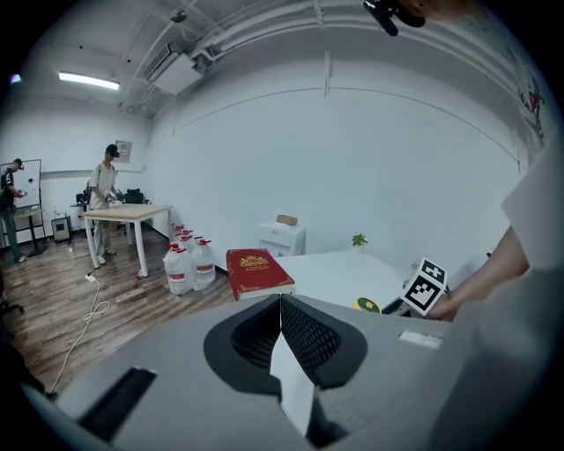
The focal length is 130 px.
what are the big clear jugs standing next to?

they're on the floor next to the table with the red book on it.

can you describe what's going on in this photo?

it's a fisheye view of a bright room with white walls and a wood-look floor, with a gripper in the foreground. a person in a dark cap stands by a table on the left, and another person is further back. someone's arm reaches in from the right near a cube with black and white markers.

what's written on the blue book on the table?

the book is red, not blue

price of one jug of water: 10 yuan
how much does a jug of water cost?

a jug of water costs 10 yuan.

Nearer to camera: the spot at pixel 187,248, or the point at 368,305?

the point at 368,305

